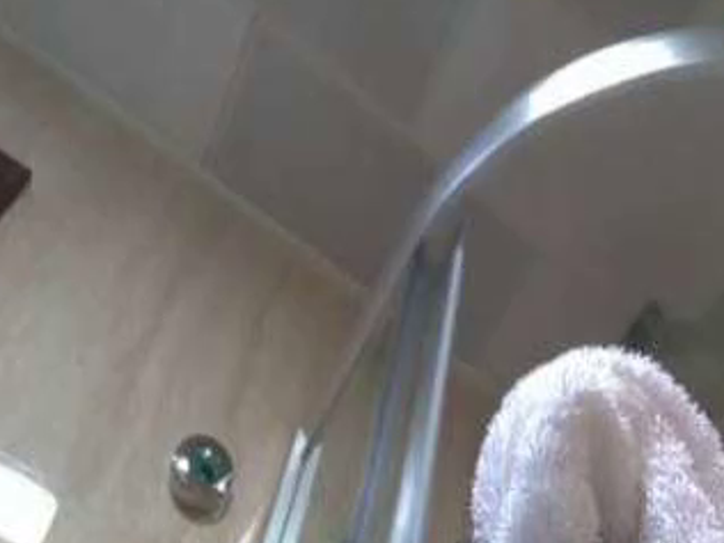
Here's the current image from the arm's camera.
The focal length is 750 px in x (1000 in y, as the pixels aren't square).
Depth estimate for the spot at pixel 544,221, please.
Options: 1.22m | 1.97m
1.22m
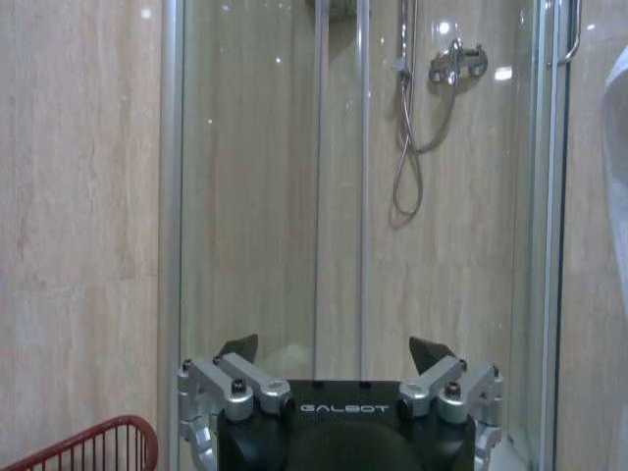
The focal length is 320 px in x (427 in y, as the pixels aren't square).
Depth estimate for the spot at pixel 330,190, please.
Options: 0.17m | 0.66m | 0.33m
0.66m
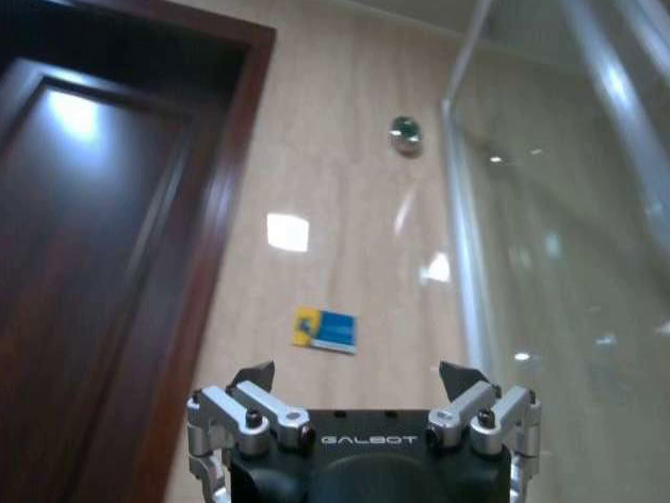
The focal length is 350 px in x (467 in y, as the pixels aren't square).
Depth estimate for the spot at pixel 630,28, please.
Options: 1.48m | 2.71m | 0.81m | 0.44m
0.44m
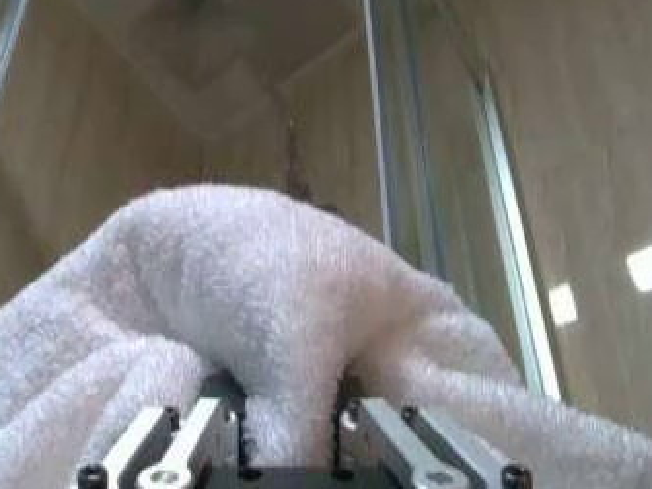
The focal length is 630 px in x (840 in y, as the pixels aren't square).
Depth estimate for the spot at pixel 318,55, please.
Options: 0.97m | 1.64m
1.64m
